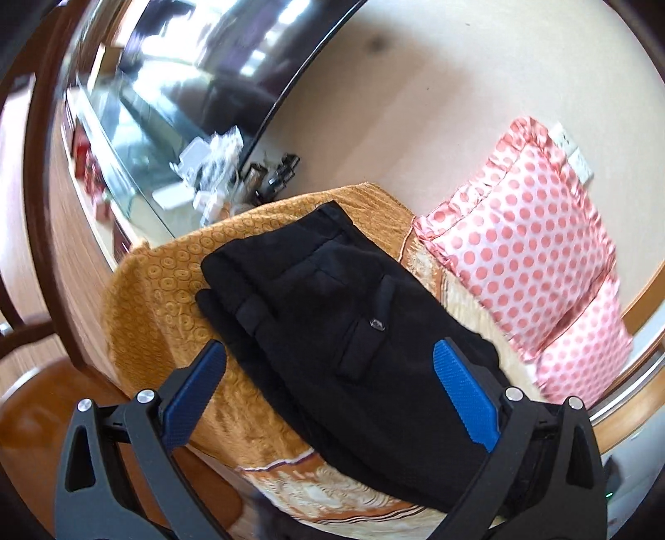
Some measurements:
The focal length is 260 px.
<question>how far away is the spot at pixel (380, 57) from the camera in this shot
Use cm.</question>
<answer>~49.4 cm</answer>
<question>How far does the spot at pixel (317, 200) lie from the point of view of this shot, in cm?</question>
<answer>~32.0 cm</answer>
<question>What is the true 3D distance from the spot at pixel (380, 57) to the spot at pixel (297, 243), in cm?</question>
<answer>~63.9 cm</answer>
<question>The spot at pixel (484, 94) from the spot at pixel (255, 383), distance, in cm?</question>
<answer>~72.5 cm</answer>
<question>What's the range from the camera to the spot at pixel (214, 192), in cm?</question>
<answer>~53.0 cm</answer>
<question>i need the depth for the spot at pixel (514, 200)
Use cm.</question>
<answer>~44.1 cm</answer>
